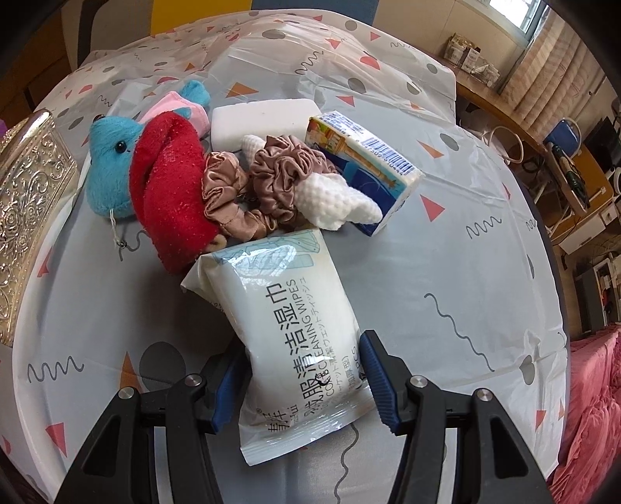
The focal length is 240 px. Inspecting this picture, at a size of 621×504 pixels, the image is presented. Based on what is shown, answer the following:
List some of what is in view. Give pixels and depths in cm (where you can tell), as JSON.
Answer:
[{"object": "tissue pack", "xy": [361, 163], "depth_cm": 12.3}, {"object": "blue plush toy", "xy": [111, 171], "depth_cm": 10.0}, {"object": "gold box", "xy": [27, 209]}, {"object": "white sponge", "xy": [264, 120], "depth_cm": 16.8}, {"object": "red plush", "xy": [171, 190], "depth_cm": 9.3}, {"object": "table", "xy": [446, 271], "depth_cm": 16.0}]

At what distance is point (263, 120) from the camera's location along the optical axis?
0.168 m

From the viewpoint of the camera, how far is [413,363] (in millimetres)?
129

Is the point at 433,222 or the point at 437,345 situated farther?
the point at 433,222

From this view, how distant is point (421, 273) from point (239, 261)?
0.126 meters

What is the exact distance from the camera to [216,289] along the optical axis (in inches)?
3.54

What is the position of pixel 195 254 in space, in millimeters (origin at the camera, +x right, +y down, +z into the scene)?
(-50, -7, 101)

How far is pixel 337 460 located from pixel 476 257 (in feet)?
0.627

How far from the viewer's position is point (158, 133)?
9.1 centimetres

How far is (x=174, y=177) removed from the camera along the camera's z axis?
95 mm

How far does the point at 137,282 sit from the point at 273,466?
136 millimetres

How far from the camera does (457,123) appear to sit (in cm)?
57.8

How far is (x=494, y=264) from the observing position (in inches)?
6.78

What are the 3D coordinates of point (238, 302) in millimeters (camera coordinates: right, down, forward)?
(-25, 12, 88)

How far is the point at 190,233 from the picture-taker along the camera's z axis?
96 mm

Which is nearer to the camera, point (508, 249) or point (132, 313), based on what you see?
point (132, 313)

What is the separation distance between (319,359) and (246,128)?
0.174m

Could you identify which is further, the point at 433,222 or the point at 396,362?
the point at 433,222
